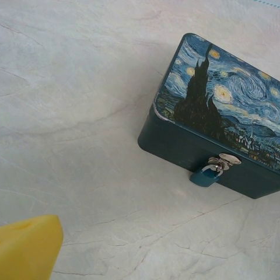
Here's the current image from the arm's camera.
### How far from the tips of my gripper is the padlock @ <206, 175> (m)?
~0.156 m

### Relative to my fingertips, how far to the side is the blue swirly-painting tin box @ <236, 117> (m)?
0.061 m to the right

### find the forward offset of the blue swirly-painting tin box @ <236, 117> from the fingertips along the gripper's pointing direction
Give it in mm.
~147 mm

